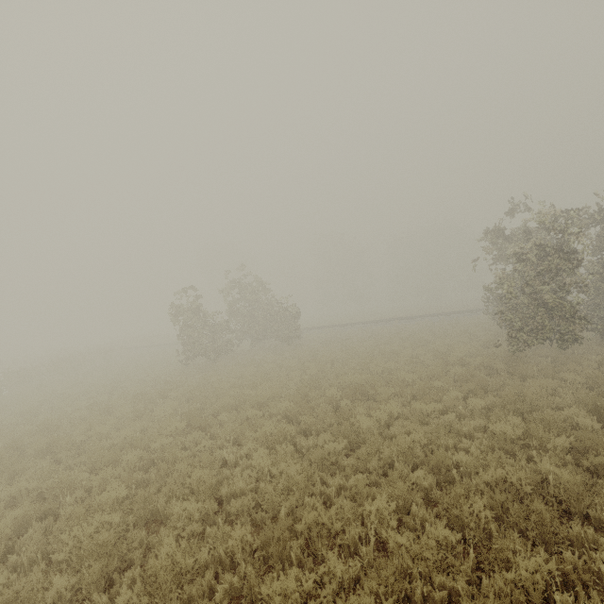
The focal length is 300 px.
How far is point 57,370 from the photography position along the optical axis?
23.9 meters

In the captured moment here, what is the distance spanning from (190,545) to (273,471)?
1.93 metres

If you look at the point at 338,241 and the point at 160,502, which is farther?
the point at 338,241

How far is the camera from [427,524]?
4.54 m

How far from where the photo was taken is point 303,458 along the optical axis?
764cm

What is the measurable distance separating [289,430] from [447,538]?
4.53m

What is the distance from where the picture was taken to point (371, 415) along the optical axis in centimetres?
959

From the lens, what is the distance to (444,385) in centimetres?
1074

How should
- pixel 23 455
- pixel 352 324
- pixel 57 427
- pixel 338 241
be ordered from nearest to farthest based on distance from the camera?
pixel 23 455
pixel 57 427
pixel 352 324
pixel 338 241

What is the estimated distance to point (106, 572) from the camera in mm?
4535

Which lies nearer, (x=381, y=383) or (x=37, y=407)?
(x=381, y=383)

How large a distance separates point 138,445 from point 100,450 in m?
0.92

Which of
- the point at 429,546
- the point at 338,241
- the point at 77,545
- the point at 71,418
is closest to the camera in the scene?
the point at 429,546

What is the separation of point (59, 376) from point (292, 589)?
28988 millimetres

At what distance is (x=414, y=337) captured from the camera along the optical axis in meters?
20.8

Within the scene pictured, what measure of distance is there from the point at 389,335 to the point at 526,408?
650 inches

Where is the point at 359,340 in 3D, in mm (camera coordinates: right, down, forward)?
(4437, 2970, 23469)

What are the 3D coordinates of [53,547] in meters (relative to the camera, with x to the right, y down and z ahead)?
(-4.27, 4.22, 5.19)

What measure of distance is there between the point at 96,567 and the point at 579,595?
6.24 meters

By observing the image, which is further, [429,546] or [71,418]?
[71,418]

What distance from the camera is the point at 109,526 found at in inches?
219

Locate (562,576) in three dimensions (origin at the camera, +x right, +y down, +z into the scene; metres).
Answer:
(3.12, 3.28, 3.61)
